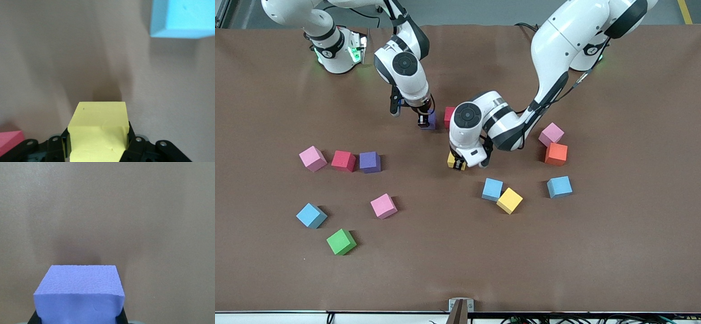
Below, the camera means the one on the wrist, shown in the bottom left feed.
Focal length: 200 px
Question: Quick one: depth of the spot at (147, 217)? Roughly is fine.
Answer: 19 cm.

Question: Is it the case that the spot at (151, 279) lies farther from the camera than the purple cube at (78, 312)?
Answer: Yep.

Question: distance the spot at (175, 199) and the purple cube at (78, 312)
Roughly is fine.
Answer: 14 cm.

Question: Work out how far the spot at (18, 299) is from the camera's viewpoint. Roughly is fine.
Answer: 19 cm.

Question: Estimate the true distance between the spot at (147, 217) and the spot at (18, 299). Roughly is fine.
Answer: 15 cm.

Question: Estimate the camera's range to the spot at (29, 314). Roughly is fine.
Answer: 19 cm.

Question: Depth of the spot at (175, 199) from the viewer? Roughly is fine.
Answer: 19 cm.

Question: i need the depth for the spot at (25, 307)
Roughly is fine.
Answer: 19 cm.

